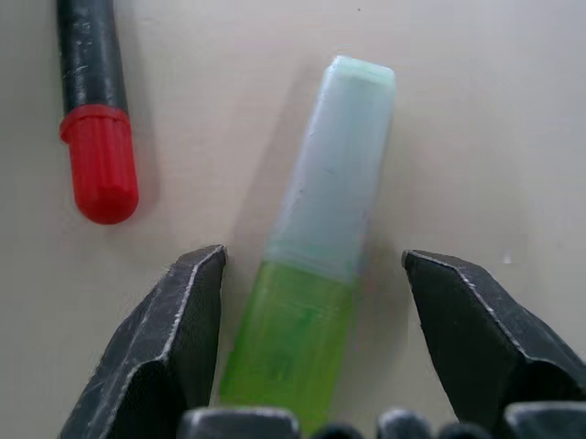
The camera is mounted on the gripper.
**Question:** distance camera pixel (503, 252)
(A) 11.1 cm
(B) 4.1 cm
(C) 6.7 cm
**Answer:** (A) 11.1 cm

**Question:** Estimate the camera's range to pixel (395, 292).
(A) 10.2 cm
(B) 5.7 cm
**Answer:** (A) 10.2 cm

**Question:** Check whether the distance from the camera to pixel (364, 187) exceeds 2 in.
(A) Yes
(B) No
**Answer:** (A) Yes

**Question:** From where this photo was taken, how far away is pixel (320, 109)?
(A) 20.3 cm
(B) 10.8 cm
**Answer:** (B) 10.8 cm

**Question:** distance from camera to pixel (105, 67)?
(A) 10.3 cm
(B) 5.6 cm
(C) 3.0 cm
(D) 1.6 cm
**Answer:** (A) 10.3 cm

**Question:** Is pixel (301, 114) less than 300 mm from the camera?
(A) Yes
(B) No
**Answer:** (A) Yes

